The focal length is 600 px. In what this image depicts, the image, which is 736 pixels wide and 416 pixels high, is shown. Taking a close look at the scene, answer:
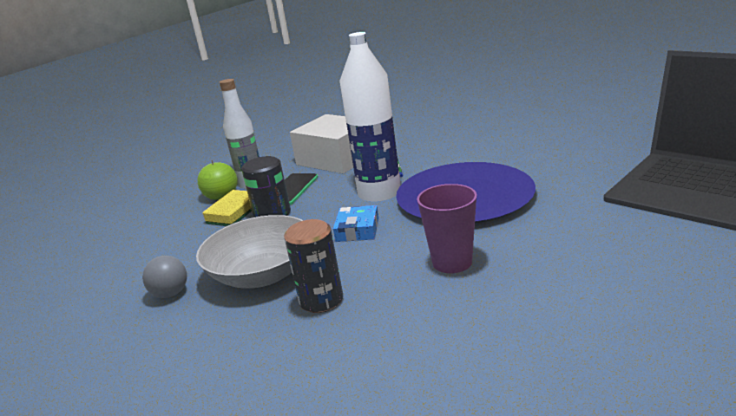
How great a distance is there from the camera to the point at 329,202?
118.5 cm

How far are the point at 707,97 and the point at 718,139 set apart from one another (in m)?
0.077

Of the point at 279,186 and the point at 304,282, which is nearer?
the point at 304,282

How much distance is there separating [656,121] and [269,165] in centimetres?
73.8

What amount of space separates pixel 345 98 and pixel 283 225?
26.0 cm

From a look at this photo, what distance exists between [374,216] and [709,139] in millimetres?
623

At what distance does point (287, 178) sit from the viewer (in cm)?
130.0

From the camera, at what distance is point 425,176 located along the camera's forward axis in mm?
1200

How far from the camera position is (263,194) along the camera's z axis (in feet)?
3.641

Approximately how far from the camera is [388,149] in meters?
1.123

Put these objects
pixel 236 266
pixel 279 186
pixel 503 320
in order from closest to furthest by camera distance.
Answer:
1. pixel 503 320
2. pixel 236 266
3. pixel 279 186

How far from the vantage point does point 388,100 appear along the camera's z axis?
1097 mm

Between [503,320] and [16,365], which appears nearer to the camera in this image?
[503,320]

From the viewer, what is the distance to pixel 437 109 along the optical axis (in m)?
1.613

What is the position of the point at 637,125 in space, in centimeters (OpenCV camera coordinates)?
(59.7, -18.4, 132.6)

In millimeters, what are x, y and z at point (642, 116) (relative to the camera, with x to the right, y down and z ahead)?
(628, -209, 1367)

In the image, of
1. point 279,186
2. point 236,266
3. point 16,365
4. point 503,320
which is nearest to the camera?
point 503,320

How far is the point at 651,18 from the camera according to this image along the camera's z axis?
223.3 centimetres

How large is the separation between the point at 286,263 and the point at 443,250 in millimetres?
234

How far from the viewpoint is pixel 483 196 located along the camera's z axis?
1.109 m

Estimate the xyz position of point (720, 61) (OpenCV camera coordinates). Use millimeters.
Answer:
(618, -256, 1048)

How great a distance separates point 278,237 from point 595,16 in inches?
75.27

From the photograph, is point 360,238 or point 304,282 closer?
point 304,282
